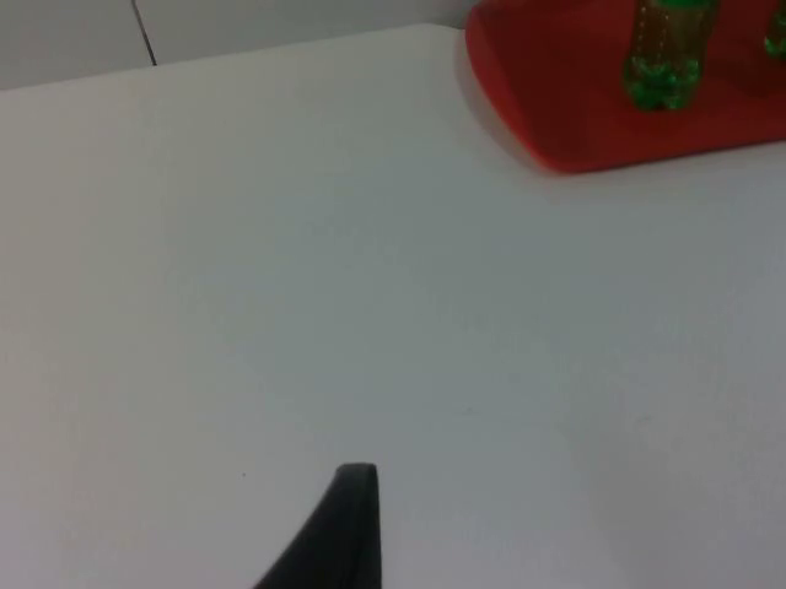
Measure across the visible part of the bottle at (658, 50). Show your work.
Real span ≈ 6.0 cm
Edge pixels: (630, 45), (704, 59)
Span in pixels = √((704 − 630)² + (59 − 45)²) = 75 px
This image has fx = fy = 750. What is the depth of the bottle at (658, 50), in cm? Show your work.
Distance = focal length × real span ÷ span in pixels = 750 × 6.0 ÷ 75 = 60.0 cm
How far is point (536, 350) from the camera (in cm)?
49.3
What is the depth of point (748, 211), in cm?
56.7
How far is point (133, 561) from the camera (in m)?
0.414
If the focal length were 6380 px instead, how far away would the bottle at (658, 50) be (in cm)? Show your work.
Distance = focal length × real span ÷ span in pixels = 6380 × 6.0 ÷ 75 = 510.4 cm
